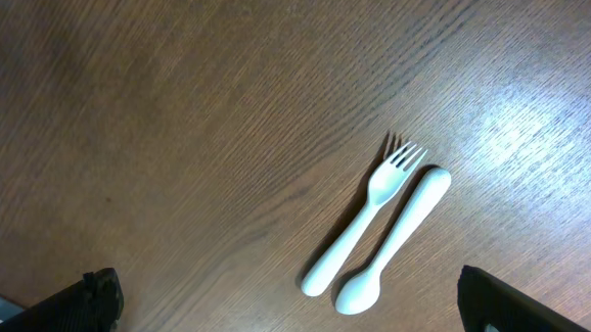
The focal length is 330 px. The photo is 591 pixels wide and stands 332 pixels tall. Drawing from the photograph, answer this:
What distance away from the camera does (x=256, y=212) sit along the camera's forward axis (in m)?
0.271

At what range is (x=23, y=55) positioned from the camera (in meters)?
0.222

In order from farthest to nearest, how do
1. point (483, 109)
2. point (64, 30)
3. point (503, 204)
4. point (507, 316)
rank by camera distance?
point (503, 204) → point (483, 109) → point (64, 30) → point (507, 316)

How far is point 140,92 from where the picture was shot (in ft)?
0.767

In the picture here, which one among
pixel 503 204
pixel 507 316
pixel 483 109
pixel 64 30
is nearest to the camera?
pixel 507 316

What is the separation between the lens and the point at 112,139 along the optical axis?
24.5cm

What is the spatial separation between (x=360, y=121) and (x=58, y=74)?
22.0cm

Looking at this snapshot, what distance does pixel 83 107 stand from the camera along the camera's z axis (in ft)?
0.775

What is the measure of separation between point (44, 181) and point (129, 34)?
0.139m

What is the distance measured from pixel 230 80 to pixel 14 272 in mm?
263

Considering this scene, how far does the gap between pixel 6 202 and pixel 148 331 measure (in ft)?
0.556

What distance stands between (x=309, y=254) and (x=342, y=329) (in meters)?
0.092

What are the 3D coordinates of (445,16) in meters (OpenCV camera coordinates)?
(0.100, -0.100, 0.224)

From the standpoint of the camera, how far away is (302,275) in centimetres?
29.4

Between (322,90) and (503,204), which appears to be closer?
(322,90)

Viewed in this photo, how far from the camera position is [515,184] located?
270mm

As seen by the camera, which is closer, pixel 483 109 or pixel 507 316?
pixel 507 316

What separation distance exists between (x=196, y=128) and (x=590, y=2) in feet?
0.915

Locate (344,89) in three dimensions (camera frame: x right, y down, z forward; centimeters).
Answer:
(3.4, -5.5, 23.9)

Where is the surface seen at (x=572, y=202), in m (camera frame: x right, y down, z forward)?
(0.225, 0.030, 0.278)

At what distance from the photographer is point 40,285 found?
0.290 meters

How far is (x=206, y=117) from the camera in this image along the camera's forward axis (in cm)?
24.2
